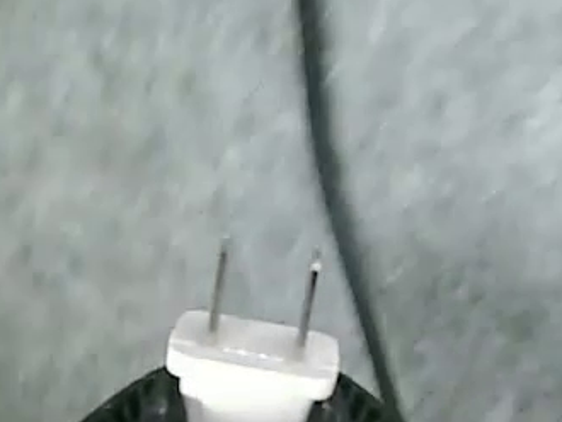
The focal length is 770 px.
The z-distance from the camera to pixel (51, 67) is 19 centimeters.
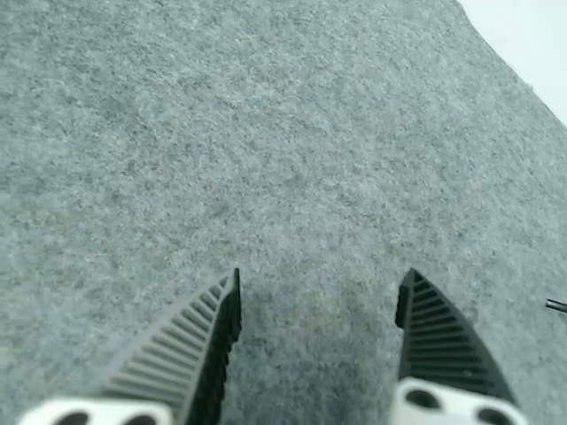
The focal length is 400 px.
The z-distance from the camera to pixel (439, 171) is 28 centimeters.
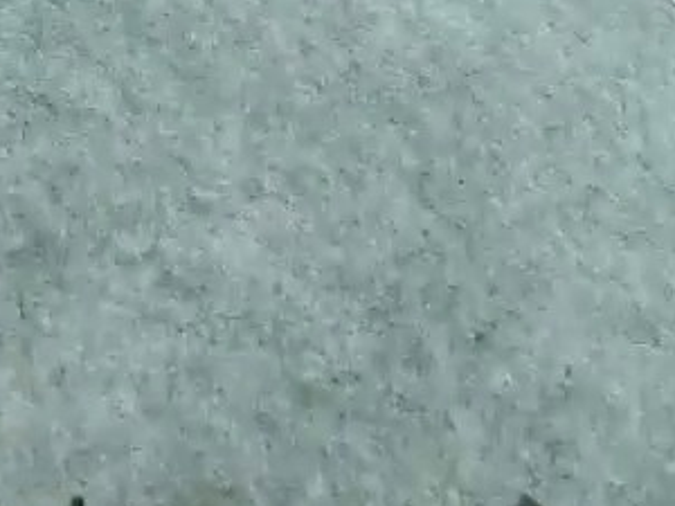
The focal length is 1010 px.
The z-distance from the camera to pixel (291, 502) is 21 centimeters.
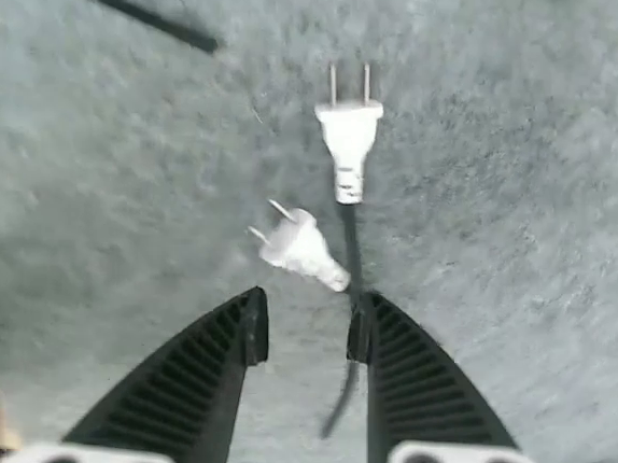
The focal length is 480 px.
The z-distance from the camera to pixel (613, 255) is 24 centimeters.
